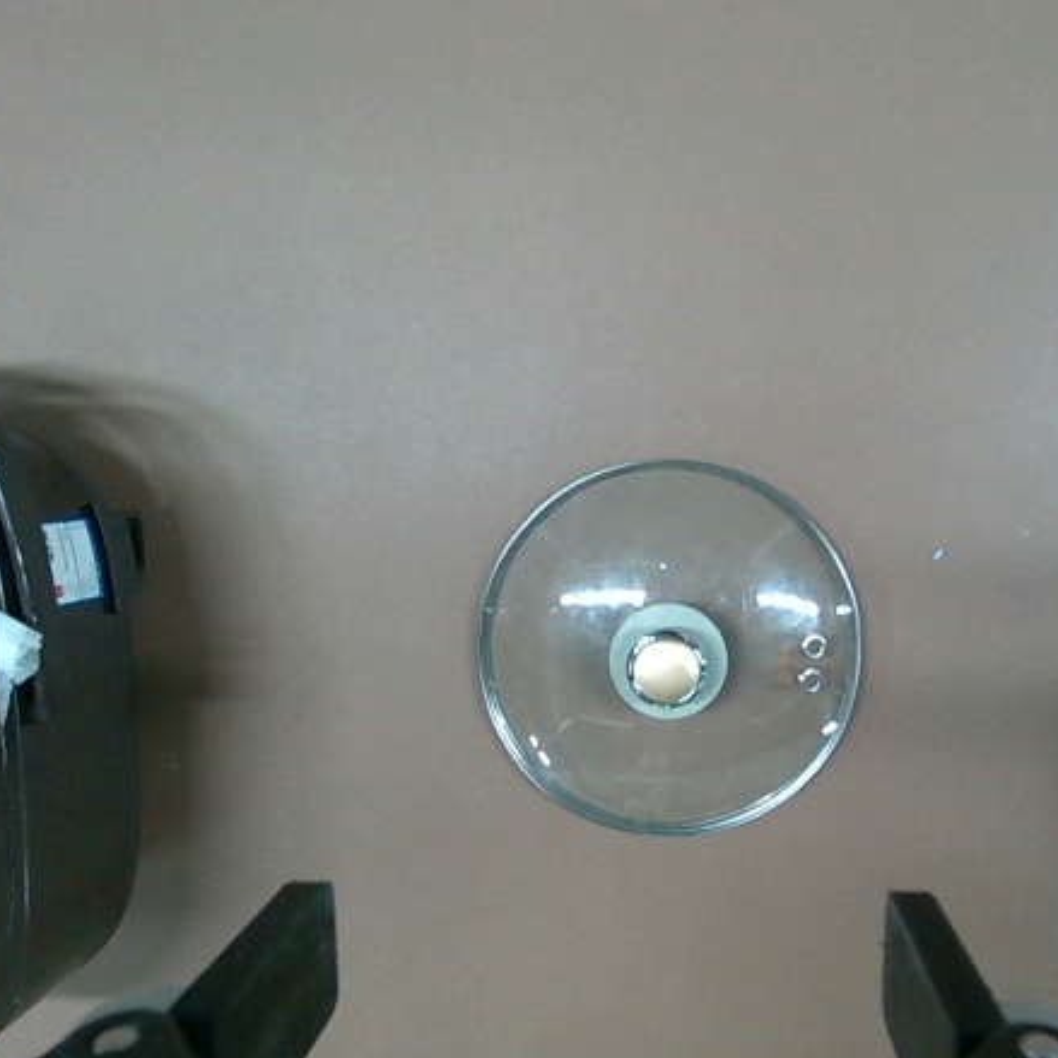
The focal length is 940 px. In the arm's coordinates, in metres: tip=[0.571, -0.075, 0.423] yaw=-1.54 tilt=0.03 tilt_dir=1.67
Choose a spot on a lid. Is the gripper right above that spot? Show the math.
Lid: pixel (671, 620)
Going straight down, the gripper lands at: (674, 640)
Offset right in the picture ≈ -0.003 m
Offset up in the picture ≈ 0.009 m
Picture right, in the arm's axes = (cos(yaw), sin(yaw)) = (cos(-1.54), sin(-1.54)) = (0.031, -1.000)
Picture up, in the arm's axes = (-sin(yaw), cos(yaw)) = (1.000, 0.031)
Move = offset right × picture right + offset up × picture up = -0.003 × (0.031, -1.000) + 0.009 × (1.000, 0.031) = (0.009, 0.003) m
New position = tip + move = (0.571, -0.075) + (0.009, 0.003) = (0.580, -0.072) m
Length of the move = √(0.009² + 0.003²) = 0.009 m
Lined up (within 0.02 m)? 0.009 < 0.02, so yes
